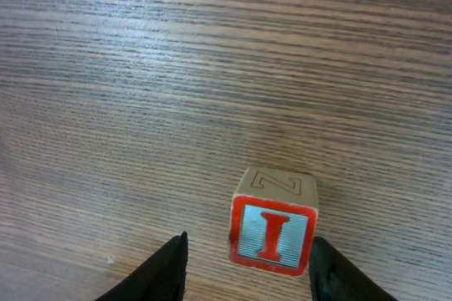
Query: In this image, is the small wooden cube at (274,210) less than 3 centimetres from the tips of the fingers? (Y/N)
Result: Y.
